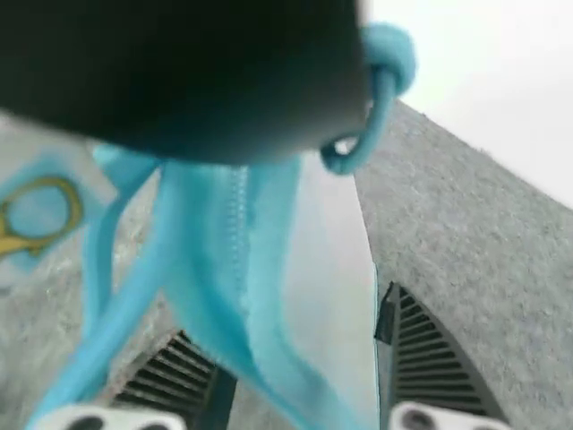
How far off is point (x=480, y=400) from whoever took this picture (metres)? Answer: around 0.08 m
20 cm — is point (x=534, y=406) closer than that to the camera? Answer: no
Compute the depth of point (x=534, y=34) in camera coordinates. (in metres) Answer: around 0.34 m
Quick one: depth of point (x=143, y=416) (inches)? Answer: around 3 in
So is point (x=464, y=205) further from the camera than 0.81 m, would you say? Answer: no
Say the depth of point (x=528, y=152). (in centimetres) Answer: around 38 cm
